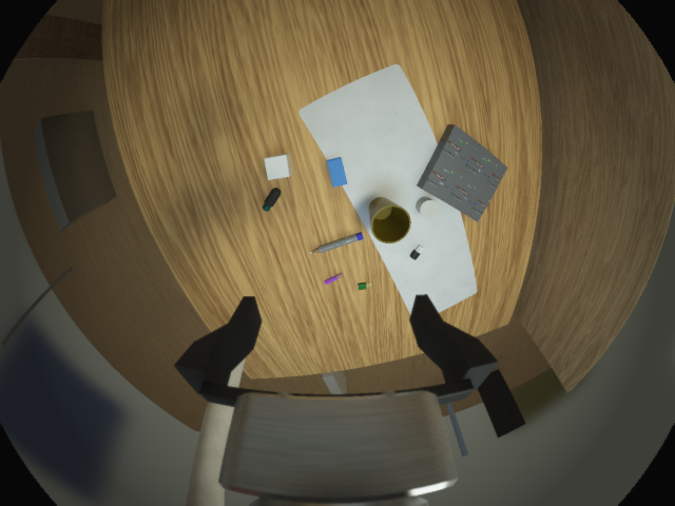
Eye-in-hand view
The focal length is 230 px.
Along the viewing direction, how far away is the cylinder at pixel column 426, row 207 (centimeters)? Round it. 43 centimeters
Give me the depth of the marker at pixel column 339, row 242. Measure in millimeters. 473 millimeters
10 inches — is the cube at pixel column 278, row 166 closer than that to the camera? No
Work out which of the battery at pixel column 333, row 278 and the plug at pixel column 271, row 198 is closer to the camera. The plug
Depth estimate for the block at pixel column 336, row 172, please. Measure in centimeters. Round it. 40 centimeters
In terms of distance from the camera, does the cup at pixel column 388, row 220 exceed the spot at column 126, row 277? No
